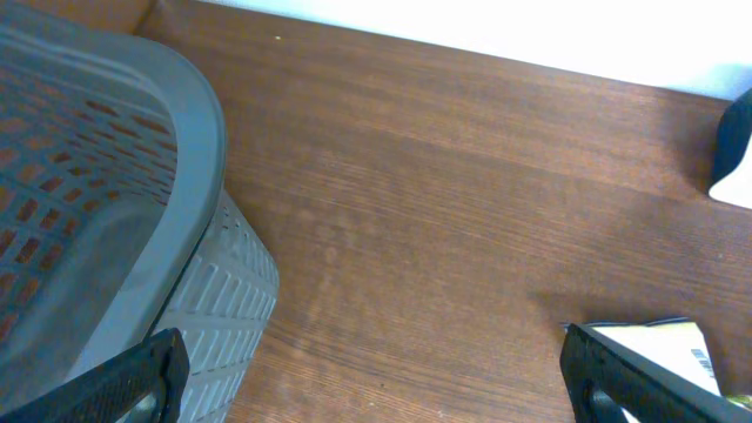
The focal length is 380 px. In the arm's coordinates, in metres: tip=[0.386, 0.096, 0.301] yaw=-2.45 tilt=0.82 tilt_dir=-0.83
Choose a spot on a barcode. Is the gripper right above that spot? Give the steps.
Barcode: at (698, 353)
Going straight down, the gripper lands at: (393, 356)
Gap right in the picture ≈ 0.284 m
Gap up in the picture ≈ 0.003 m
Picture right, in the arm's axes = (cos(yaw), sin(yaw)) = (cos(-2.45), sin(-2.45)) = (-0.770, -0.638)
Picture up, in the arm's axes = (-sin(yaw), cos(yaw)) = (0.638, -0.770)
Move = gap right × picture right + gap up × picture up = 0.284 × (-0.770, -0.638) + 0.003 × (0.638, -0.770) = (-0.217, -0.184) m
Target = tip + move = (0.386, 0.096) + (-0.217, -0.184) = (0.169, -0.088) m
Length of the move = √((-0.217)² + (-0.184)²) = 0.285 m
Lined up (within 0.02 m)? 0.285 ≥ 0.02, so no
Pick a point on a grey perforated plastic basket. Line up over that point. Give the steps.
Grey perforated plastic basket: at (121, 217)
Going straight down, the gripper lands at: (393, 356)
Gap right in the picture ≈ -0.296 m
Gap up in the picture ≈ 0.139 m
Picture right, in the arm's axes = (cos(yaw), sin(yaw)) = (cos(-2.45), sin(-2.45)) = (-0.770, -0.638)
Picture up, in the arm's axes = (-sin(yaw), cos(yaw)) = (0.638, -0.770)
Move = gap right × picture right + gap up × picture up = -0.296 × (-0.770, -0.638) + 0.139 × (0.638, -0.770) = (0.317, 0.082) m
Target = tip + move = (0.386, 0.096) + (0.317, 0.082) = (0.703, 0.178) m
Length of the move = √(0.317² + 0.082²) = 0.327 m
Lined up to begin with (within 0.02 m)? 0.327 ≥ 0.02, so no
